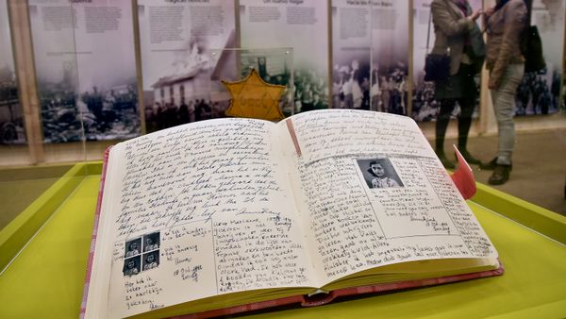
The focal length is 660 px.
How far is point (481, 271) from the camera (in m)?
0.56
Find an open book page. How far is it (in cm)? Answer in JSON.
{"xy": [374, 193], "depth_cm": 57.1}
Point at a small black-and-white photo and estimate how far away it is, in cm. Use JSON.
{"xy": [379, 173], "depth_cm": 58.7}
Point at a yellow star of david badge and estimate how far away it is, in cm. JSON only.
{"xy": [255, 98], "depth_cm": 90.0}
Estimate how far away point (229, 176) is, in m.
0.57
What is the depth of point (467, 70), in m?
1.19
